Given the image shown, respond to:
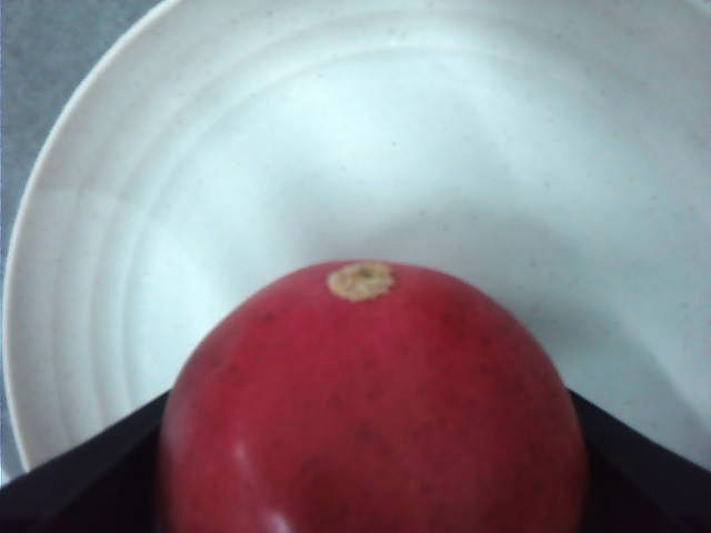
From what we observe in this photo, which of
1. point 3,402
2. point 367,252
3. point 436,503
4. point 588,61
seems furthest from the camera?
point 3,402

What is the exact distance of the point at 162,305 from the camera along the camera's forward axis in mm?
139

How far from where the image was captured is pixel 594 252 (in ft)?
0.39

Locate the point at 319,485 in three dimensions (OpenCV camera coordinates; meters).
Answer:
(-0.006, 0.027, 0.061)

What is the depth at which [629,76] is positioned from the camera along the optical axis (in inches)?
4.25

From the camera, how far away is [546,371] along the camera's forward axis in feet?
0.26

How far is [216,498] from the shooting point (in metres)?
0.06

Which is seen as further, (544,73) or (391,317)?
(544,73)

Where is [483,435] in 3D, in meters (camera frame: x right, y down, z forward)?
(0.015, 0.022, 0.065)

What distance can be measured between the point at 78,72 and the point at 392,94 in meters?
0.09

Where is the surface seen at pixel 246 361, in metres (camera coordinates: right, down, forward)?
(-0.017, 0.014, 0.070)

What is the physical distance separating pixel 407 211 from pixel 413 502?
8.0cm

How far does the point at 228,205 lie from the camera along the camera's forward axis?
0.14 metres

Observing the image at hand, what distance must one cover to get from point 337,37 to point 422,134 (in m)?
0.03

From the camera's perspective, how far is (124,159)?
0.414 ft

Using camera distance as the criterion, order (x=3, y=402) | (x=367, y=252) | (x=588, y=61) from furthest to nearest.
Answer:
(x=3, y=402)
(x=367, y=252)
(x=588, y=61)

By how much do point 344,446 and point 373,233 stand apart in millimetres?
75

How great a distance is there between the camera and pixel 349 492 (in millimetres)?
61

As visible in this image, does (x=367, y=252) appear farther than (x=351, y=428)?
Yes

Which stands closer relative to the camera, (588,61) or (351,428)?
(351,428)

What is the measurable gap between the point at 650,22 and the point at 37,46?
16.1 centimetres

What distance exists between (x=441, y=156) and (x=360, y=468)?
84mm

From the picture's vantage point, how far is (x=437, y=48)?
120 millimetres
